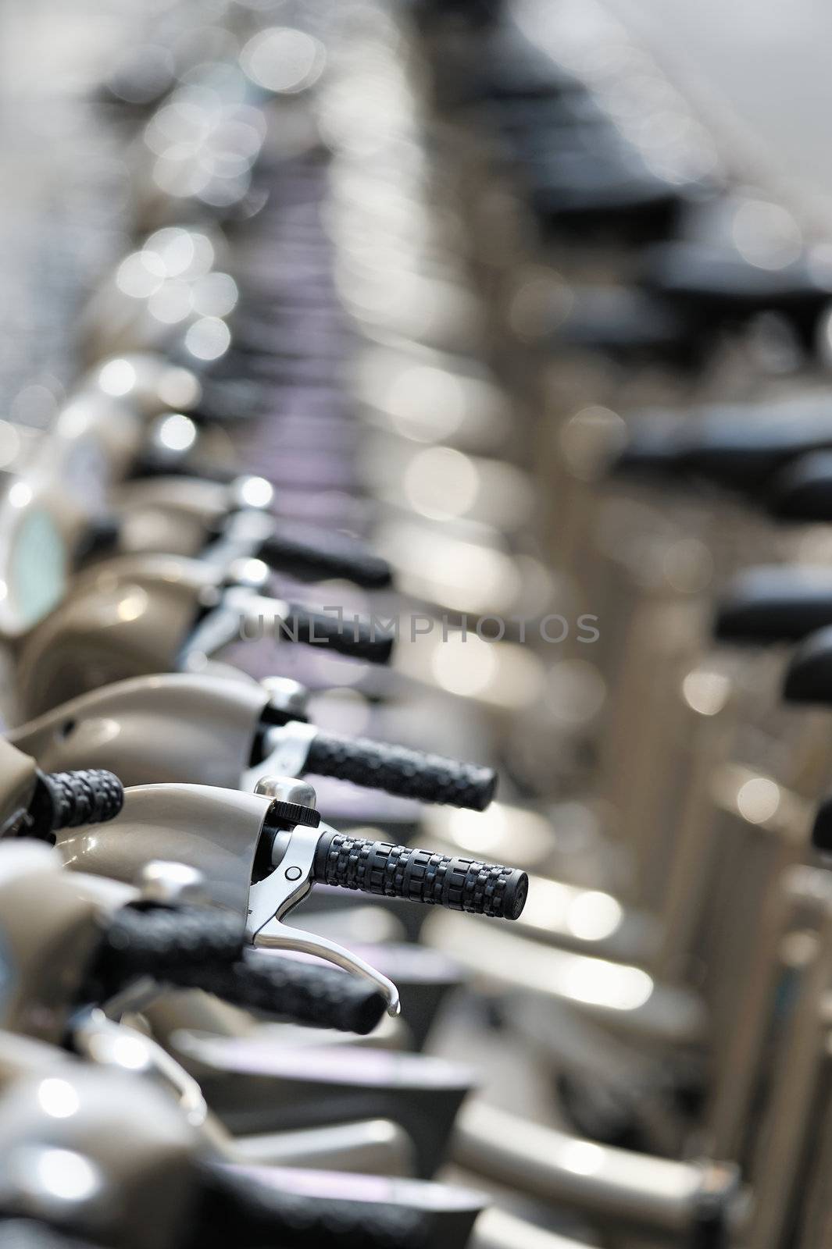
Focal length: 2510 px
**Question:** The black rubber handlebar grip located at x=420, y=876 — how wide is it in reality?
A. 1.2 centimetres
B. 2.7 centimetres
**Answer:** B

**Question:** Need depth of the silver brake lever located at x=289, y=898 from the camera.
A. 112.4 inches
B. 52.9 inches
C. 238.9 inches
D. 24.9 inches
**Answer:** B

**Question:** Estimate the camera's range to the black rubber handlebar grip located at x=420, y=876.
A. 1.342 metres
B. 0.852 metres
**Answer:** A

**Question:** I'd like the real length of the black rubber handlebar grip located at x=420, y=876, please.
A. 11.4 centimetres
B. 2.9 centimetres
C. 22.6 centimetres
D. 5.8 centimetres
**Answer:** A

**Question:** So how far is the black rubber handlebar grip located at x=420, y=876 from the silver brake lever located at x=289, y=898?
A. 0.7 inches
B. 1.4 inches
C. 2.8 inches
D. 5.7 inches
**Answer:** C

